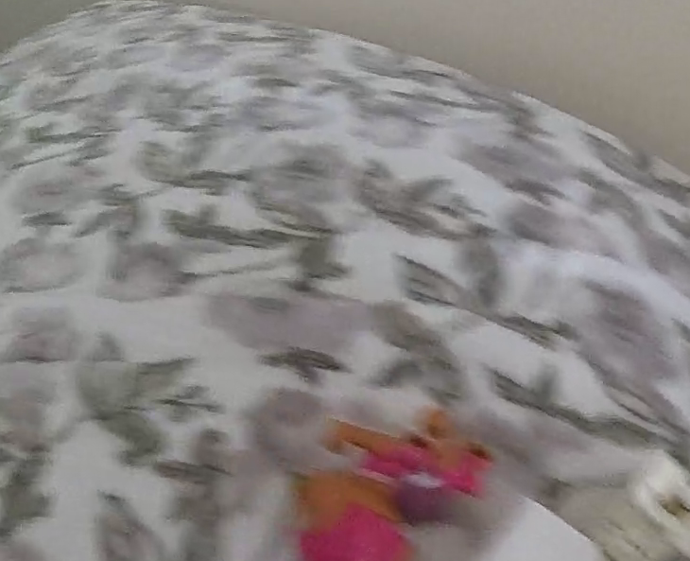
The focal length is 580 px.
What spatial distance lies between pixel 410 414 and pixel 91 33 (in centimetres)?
58.2

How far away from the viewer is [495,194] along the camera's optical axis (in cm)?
34.6

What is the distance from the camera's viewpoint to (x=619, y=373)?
25.5cm

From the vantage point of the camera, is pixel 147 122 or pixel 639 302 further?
pixel 147 122

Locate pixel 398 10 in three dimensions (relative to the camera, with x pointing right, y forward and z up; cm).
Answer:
(4.0, 49.4, 25.1)

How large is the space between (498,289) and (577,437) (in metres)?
0.09

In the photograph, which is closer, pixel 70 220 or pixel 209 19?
pixel 70 220

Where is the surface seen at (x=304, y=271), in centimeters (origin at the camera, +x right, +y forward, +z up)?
(-2.1, 30.1, 0.5)

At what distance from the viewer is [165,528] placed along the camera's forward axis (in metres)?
0.21

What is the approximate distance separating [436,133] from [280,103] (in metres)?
0.12

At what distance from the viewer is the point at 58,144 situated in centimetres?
41.0

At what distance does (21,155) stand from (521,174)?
0.37 metres

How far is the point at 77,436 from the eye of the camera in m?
0.23

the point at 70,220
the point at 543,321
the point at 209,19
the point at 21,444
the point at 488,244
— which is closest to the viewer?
the point at 21,444

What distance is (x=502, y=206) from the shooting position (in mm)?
338

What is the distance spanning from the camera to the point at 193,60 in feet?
1.61

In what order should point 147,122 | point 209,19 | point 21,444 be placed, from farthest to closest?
point 209,19 > point 147,122 > point 21,444

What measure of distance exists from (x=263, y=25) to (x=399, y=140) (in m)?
0.26

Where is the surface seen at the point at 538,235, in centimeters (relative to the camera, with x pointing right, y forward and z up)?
(10.8, 32.2, 2.9)

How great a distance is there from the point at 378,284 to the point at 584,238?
0.418ft

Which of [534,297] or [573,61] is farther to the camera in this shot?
[573,61]

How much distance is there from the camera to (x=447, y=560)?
19.6 centimetres

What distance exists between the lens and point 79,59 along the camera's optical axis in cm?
52.9
